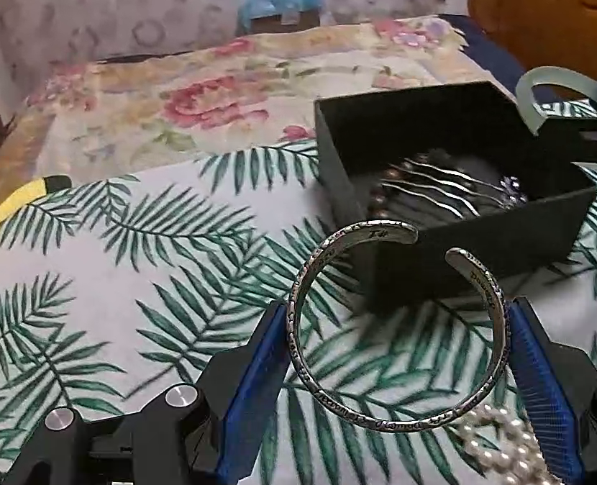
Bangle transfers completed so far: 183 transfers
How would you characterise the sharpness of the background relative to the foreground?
The background appears softer and less detailed.
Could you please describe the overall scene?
A gripper with blue finger pads holds an open, engraved metal bangle above a white cloth printed with green leaves. Behind the bangle is an open black box containing a few pieces of jewellery, and a string of pearl-like beads lies at the lower right. A floral fabric covers the surface farther back.
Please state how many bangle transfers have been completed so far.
183 transfers
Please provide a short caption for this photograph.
Gripper holding an open metal bangle
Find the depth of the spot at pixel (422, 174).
28.2 cm
